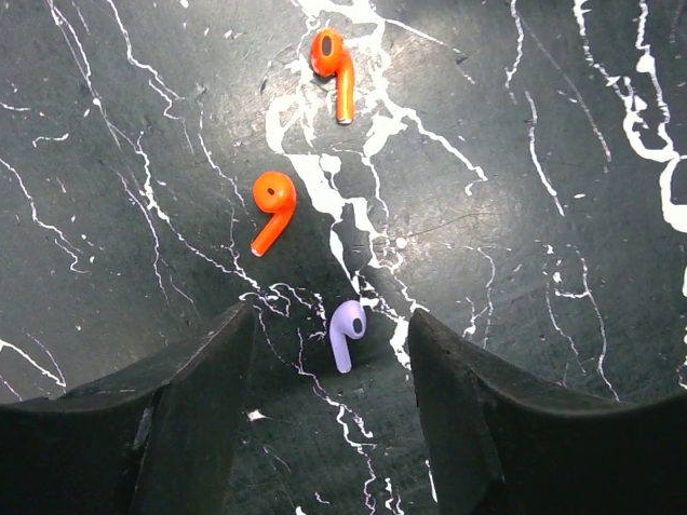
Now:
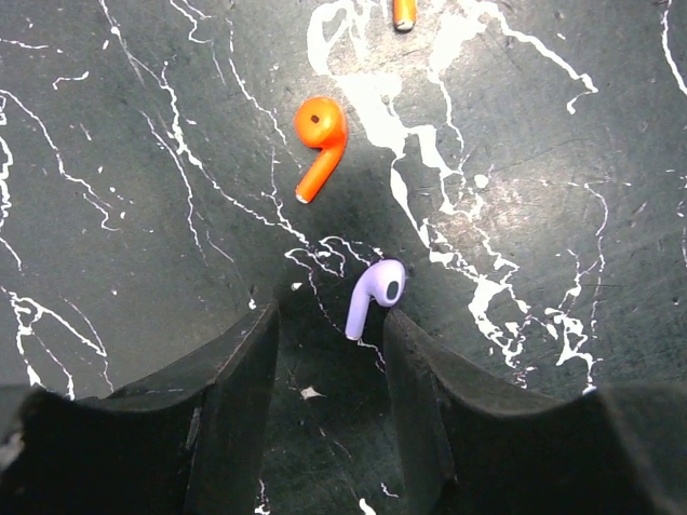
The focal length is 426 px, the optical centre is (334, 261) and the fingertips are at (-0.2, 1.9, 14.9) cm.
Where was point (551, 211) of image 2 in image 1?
[454, 267]
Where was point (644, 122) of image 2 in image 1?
[519, 204]
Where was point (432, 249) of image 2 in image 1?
[362, 296]
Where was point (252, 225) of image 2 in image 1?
[212, 272]
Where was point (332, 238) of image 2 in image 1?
[280, 284]
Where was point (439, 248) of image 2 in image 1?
[367, 295]
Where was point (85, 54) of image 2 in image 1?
[67, 119]
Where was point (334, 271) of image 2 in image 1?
[280, 312]
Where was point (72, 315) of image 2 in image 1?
[34, 349]
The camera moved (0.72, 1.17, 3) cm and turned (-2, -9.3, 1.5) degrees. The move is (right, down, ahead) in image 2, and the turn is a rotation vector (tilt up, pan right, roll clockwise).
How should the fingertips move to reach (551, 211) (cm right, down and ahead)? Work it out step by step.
Match in image 1: (454, 267)
Lens distortion: small
With the camera's turn undone = (454, 267) rotated by (2, 9.3, -1.5) degrees = (533, 248)
Disparity in y = 248 − 211 = 37 px
Pixels from centre = 248 − 261 = -13 px
Depth = (focal length × move down − pixels from centre × move ahead) ÷ disparity = (426 × 1.17 − (-13) × 3) ÷ 37 = (498.42 − (-39)) ÷ 37 = 537.42 ÷ 37 = 14.5 cm
Right of the camera = (x − centre x) × depth ÷ focal length = (551 − 334) × 14.5 ÷ 426 = 7.4 cm
Down from the camera = (y − centre y) × depth ÷ focal length = (211 − 261) × 14.5 ÷ 426 = -1.7 cm
From the fingertips = (right, down, depth) − fingertips = (7.4, -1.7, 14.5) − (-0.2, 1.9, 14.9) = (7.6, -3.6, -0.4) cm
Between the fingers? no
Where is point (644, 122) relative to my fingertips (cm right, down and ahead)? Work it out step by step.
Match in image 1: (519, 204)
Lens distortion: small
With the camera's turn undone = (519, 204) rotated by (2, 9.3, -1.5) degrees = (608, 177)
Disparity in y = 177 − 122 = 55 px
Pixels from centre = 177 − 261 = -84 px
Depth = (focal length × move down − pixels from centre × move ahead) ÷ disparity = (426 × 1.17 − (-84) × 3) ÷ 55 = (498.42 − (-252)) ÷ 55 = 750.42 ÷ 55 = 13.6 cm
Right of the camera ≈ 10.1 cm
Down from the camera ≈ -4.5 cm
From the fingertips = (right, down, depth) − fingertips = (10.1, -4.5, 13.6) − (-0.2, 1.9, 14.9) = (10.3, -6.4, -1.3) cm
Between the fingers? no
